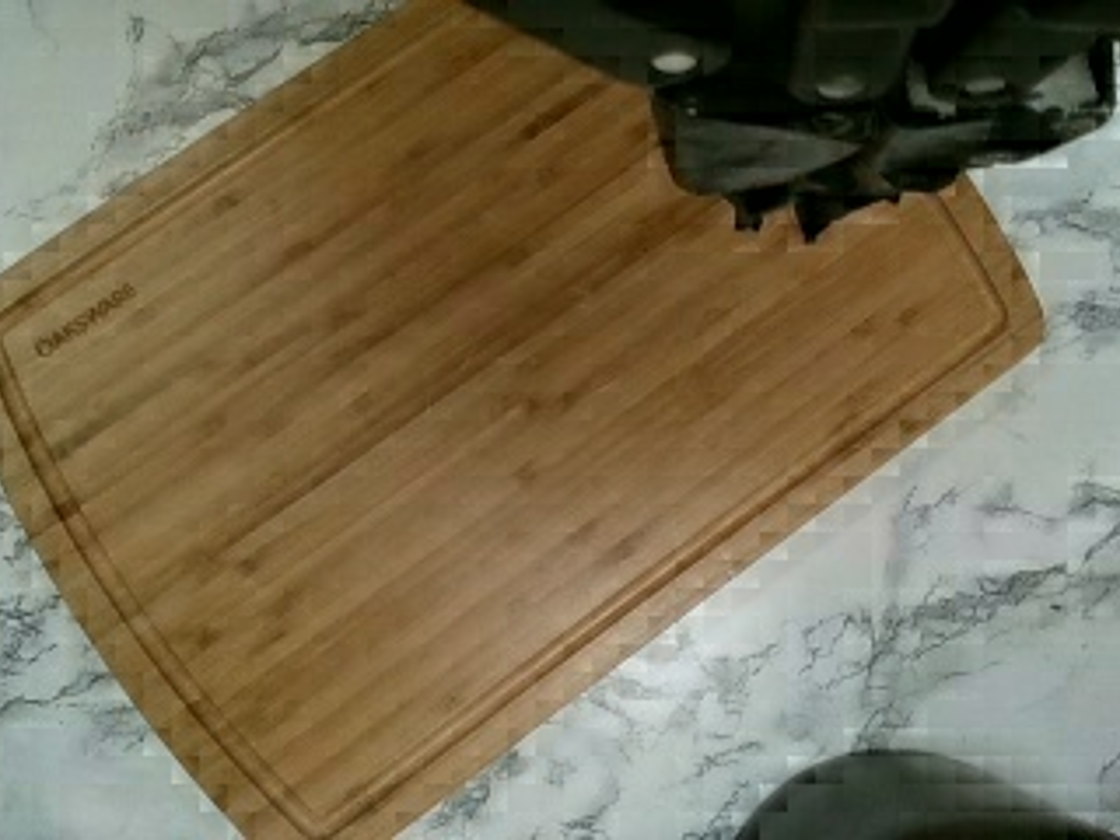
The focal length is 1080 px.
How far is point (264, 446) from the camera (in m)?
0.460
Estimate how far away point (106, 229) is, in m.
0.476
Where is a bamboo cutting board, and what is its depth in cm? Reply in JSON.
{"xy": [484, 421], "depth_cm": 46.2}
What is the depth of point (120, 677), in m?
0.448
